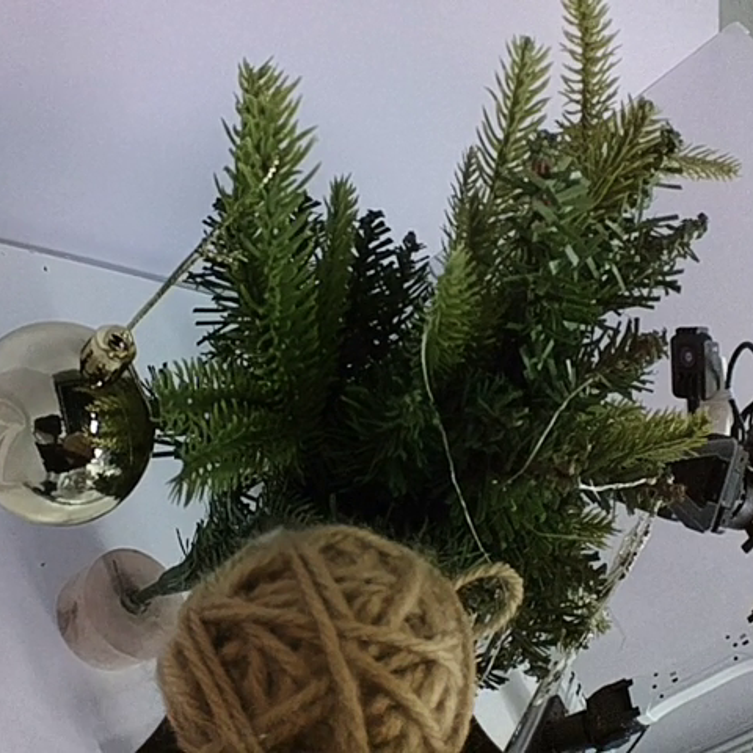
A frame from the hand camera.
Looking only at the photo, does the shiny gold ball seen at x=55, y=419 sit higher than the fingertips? Yes.
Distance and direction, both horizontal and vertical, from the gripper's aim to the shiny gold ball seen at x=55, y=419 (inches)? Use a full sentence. Depth aside, aligning with the shiny gold ball seen at x=55, y=419 needs a move of 2.6 in to the left and 1.0 in up.
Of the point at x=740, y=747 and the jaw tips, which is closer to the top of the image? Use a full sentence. The jaw tips are nearer the top of the image than the point at x=740, y=747.
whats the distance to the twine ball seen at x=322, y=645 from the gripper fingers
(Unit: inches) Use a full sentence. The distance separating the twine ball seen at x=322, y=645 from the fingertips is 1.6 in.
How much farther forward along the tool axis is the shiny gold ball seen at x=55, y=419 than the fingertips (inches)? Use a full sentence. Along the tool axis, the shiny gold ball seen at x=55, y=419 sits beyond the tool tip by 1.6 in.
